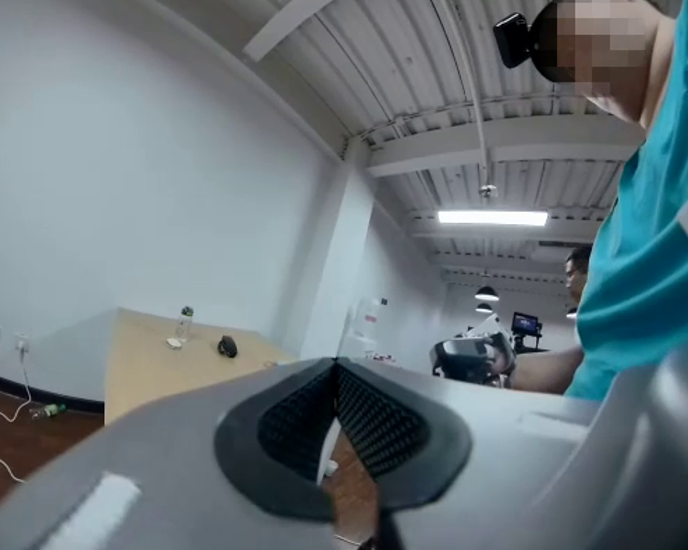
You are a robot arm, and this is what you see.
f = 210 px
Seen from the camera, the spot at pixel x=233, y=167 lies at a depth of 1.15 meters.
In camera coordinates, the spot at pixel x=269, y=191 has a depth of 1.41 meters.
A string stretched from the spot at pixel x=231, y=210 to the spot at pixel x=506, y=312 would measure 5.47 meters.
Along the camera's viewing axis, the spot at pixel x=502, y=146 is 1.21 meters out.
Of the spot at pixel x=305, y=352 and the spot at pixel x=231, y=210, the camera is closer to the spot at pixel x=231, y=210.
